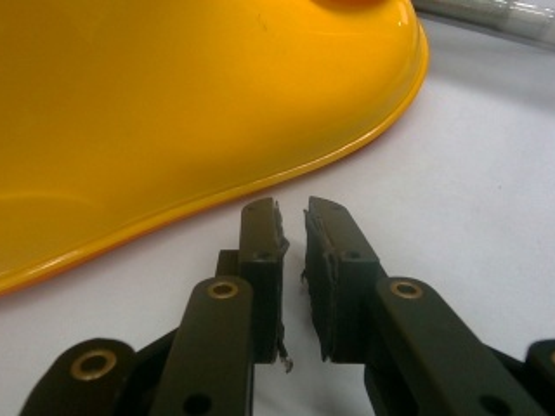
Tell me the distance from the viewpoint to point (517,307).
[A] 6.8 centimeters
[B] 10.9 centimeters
[B]
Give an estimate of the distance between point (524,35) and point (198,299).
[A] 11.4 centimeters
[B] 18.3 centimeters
[B]
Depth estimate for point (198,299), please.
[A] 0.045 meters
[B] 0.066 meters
[B]
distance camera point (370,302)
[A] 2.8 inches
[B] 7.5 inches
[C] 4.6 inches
[A]
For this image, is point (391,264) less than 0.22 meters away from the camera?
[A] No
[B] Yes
[B]
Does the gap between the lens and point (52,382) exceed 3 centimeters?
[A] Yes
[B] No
[A]
